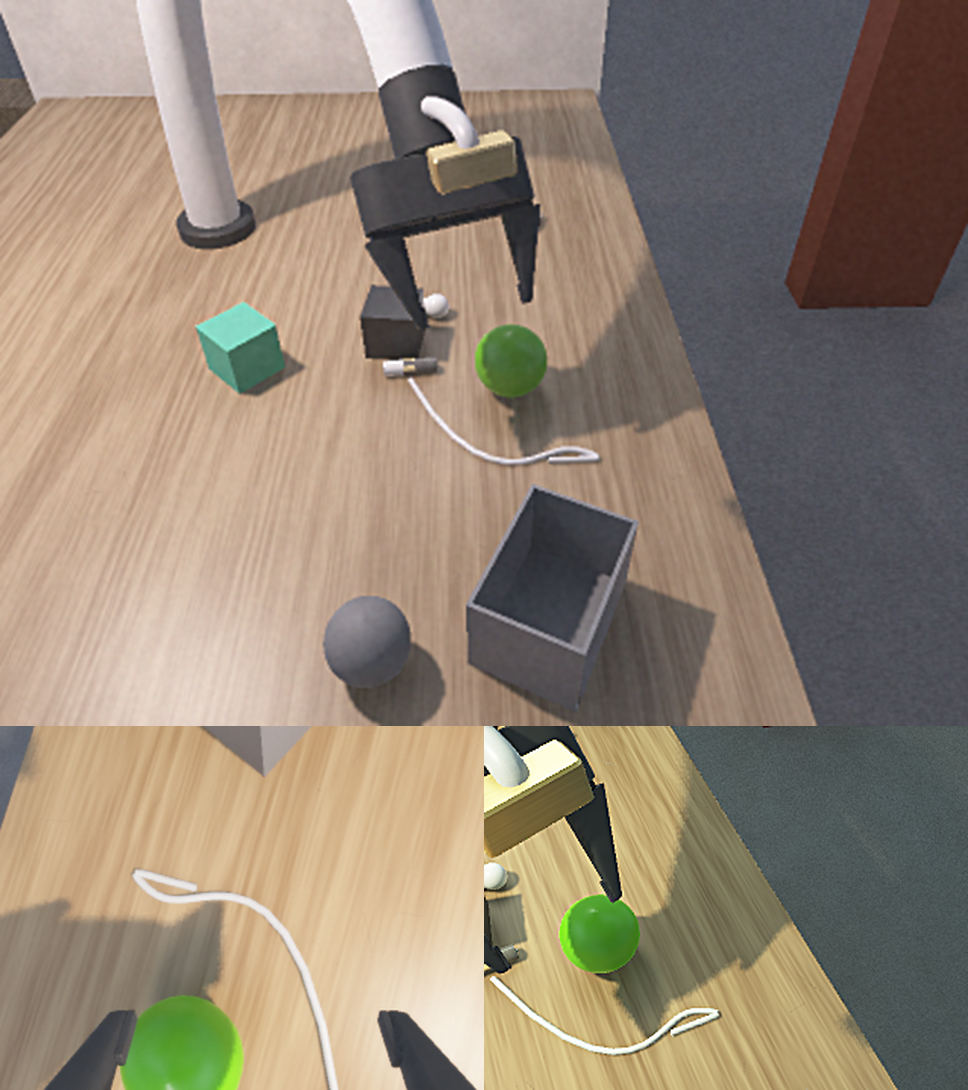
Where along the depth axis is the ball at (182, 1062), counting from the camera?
About 18.8 centimetres.
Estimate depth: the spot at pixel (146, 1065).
About 19.0 centimetres.
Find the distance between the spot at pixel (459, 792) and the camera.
About 24.9 centimetres.
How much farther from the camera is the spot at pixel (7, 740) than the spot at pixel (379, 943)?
About 103.0 centimetres.
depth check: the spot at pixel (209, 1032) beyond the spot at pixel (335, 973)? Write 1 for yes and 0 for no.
0
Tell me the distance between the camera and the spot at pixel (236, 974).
About 25.3 centimetres.
